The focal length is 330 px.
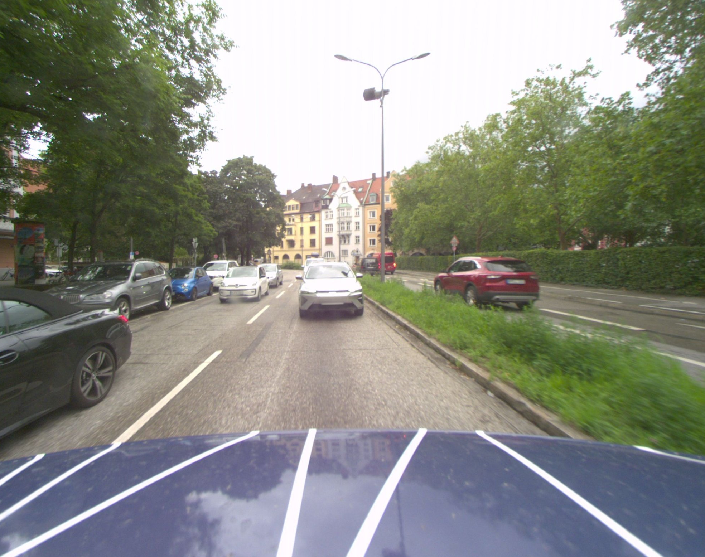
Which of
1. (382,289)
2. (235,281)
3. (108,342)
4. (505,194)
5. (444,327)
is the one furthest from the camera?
(505,194)

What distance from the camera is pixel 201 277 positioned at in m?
13.6

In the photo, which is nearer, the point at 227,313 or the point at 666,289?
the point at 227,313

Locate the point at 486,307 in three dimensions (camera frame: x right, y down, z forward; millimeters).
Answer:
(3702, 815, 9869)

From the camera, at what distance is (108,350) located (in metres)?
3.63

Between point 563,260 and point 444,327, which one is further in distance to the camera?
point 563,260

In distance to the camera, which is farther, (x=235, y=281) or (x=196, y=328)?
(x=235, y=281)

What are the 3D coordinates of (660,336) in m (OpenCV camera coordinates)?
(6.79, 1.27, 8.30)

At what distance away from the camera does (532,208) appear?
27130 millimetres

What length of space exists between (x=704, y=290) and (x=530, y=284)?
8.56m

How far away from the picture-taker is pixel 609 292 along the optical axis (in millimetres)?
16154

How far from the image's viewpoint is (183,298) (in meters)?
12.5

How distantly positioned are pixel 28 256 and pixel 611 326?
26.0 m

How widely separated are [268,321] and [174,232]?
19154 millimetres

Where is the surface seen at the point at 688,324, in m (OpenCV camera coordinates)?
(8.73, 1.17, 9.86)

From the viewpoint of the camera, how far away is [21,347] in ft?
8.82

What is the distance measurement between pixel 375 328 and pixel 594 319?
6.61 meters

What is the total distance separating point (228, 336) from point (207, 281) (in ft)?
28.1

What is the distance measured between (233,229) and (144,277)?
30.3 m

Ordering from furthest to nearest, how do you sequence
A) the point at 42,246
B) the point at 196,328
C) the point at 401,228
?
the point at 401,228, the point at 42,246, the point at 196,328

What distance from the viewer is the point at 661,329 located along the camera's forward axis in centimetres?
913

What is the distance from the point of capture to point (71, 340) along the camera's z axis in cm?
312

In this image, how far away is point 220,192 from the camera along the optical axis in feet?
125
